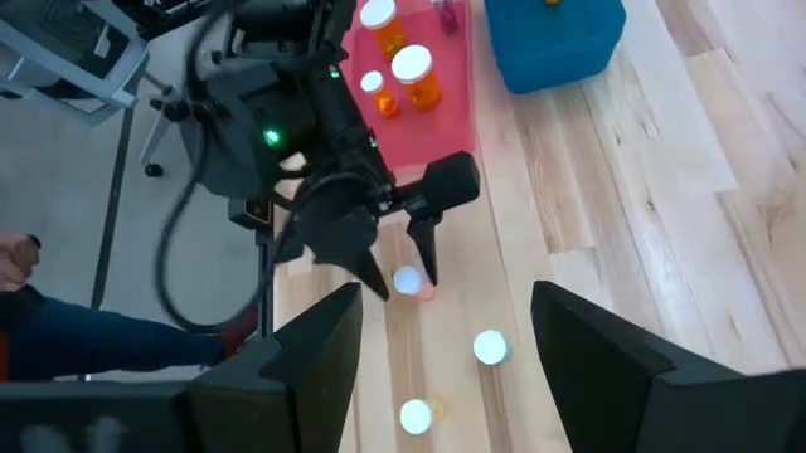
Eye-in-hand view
[request] Up or down from the gripper's aim in the wrist cam: how far to the white cap near column 412, row 62, in cm?
[reply] 7.2 centimeters up
[request] What move do the gripper fingers need, in their own frame, to reach the blue bin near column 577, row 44, in cm?
[reply] 15.9 centimeters right; 8.7 centimeters up; 34.0 centimeters forward
[request] How far ahead along the tool axis is the white cap near column 412, row 62 from the TCP, in cm?
[reply] about 39.3 centimeters
